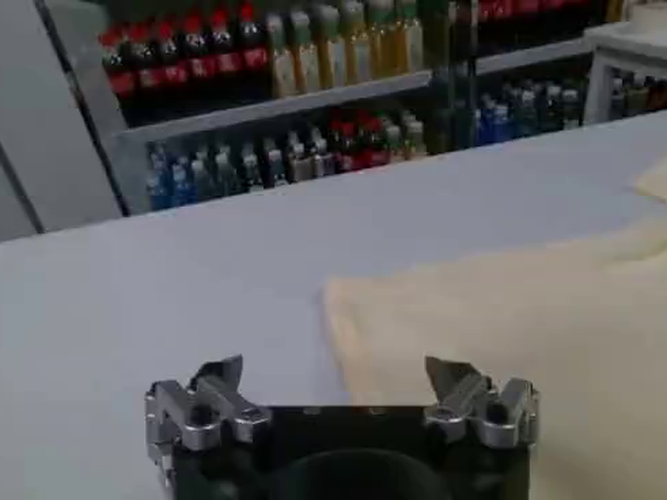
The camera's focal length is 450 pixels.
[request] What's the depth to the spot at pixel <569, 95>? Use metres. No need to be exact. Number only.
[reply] 1.38
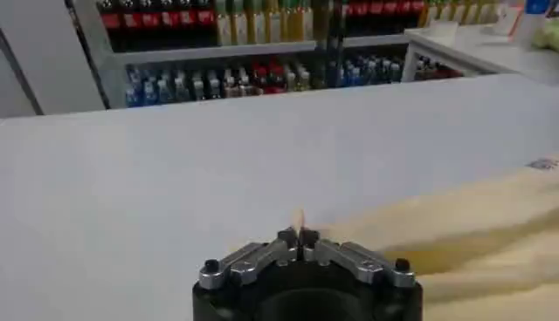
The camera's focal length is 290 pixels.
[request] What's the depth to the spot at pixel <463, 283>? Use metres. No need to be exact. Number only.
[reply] 0.24
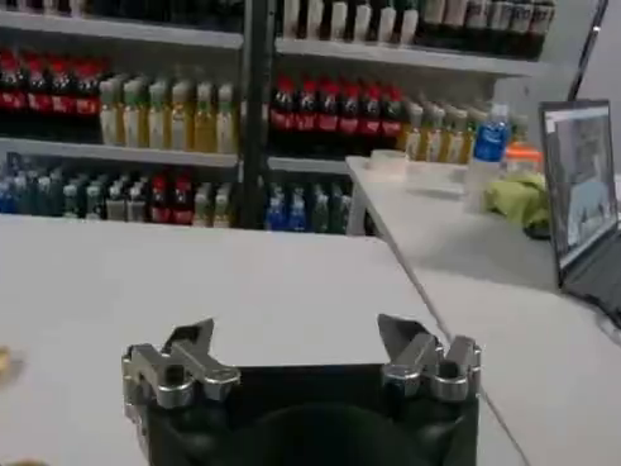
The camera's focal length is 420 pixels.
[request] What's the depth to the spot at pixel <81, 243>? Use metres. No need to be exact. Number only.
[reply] 0.56
